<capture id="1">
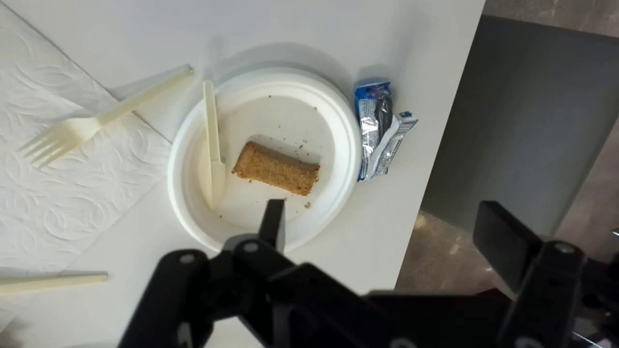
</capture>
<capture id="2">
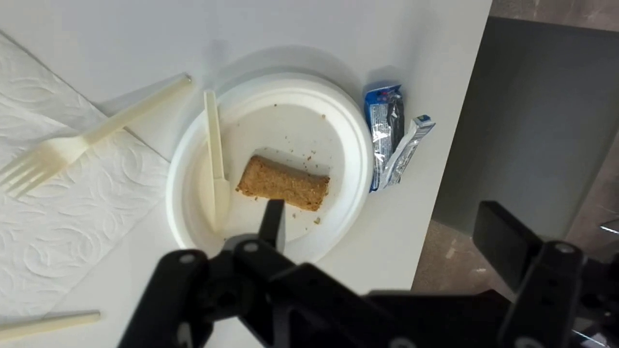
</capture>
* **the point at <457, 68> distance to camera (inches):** 17.0
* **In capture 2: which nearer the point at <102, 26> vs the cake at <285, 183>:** point at <102, 26>
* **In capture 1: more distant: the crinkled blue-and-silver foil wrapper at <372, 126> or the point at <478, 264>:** point at <478, 264>
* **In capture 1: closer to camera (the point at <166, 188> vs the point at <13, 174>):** point at <13, 174>
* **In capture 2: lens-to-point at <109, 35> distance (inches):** 9.9
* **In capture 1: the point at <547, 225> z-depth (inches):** 24.2
